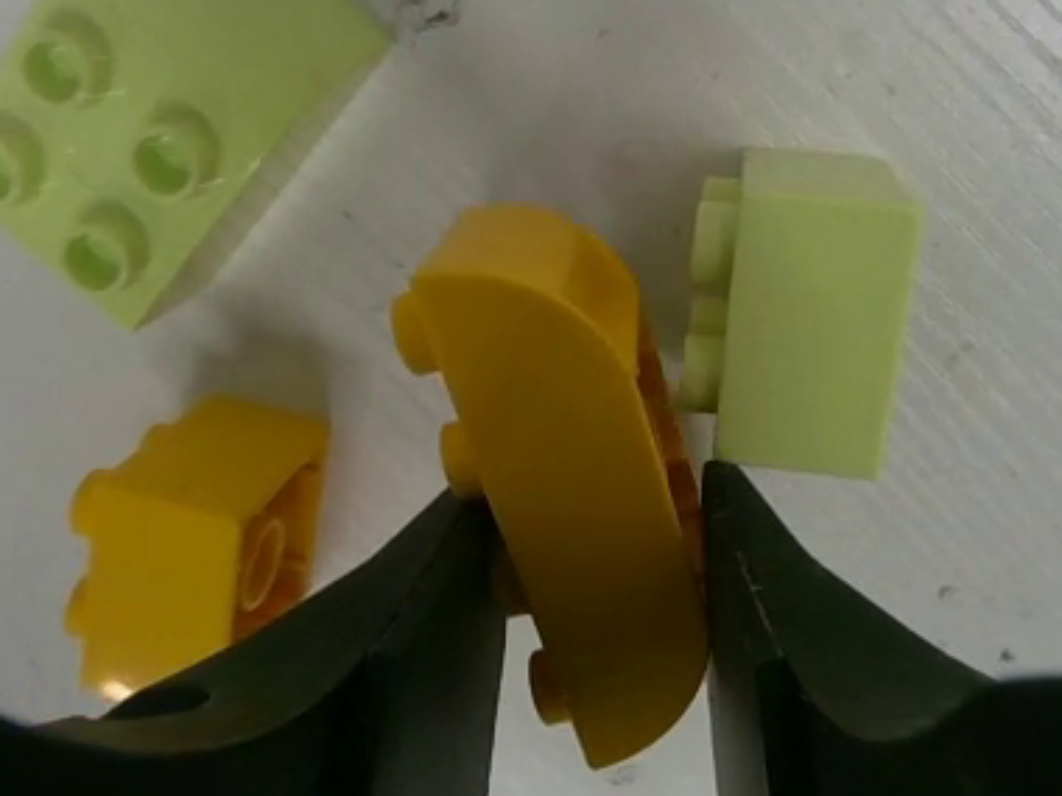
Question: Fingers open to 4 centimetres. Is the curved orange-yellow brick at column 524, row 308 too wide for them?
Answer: No.

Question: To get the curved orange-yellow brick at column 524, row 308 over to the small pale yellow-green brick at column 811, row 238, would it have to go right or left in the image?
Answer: Right.

